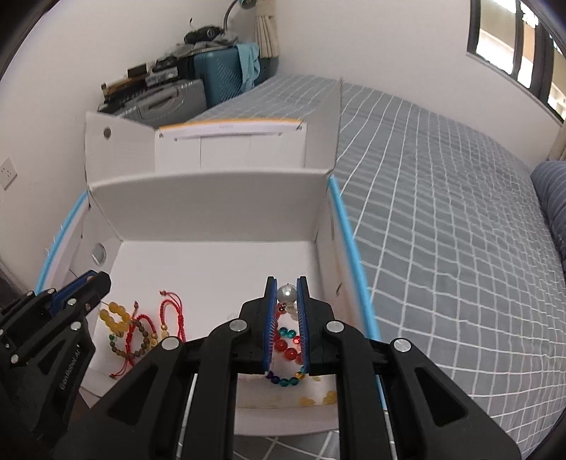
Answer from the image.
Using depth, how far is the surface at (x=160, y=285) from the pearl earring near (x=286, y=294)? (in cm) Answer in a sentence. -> The direct distance between the surface at (x=160, y=285) and the pearl earring near (x=286, y=294) works out to 22.2 centimeters.
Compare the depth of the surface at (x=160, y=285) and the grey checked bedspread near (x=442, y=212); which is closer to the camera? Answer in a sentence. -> From the camera's viewpoint, the closer of the surface at (x=160, y=285) and the grey checked bedspread near (x=442, y=212) is the surface at (x=160, y=285).
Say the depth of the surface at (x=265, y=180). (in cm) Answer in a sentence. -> From the lens, the surface at (x=265, y=180) is about 23.3 centimeters away.
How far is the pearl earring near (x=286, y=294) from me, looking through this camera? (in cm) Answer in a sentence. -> The pearl earring near (x=286, y=294) lies at roughly 11.7 centimeters from the camera.
